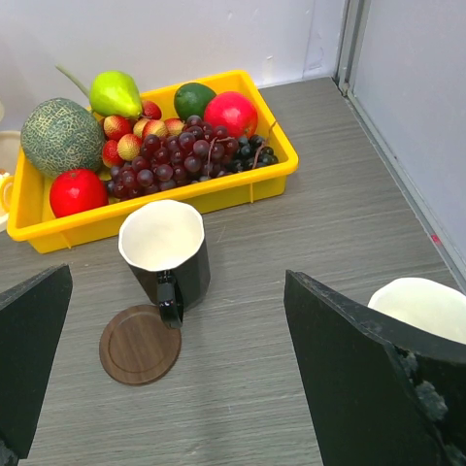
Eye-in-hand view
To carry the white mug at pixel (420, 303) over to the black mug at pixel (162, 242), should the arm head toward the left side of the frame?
yes
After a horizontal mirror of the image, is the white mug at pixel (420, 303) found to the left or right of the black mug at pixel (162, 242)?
left
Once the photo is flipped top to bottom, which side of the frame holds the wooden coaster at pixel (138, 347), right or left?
left
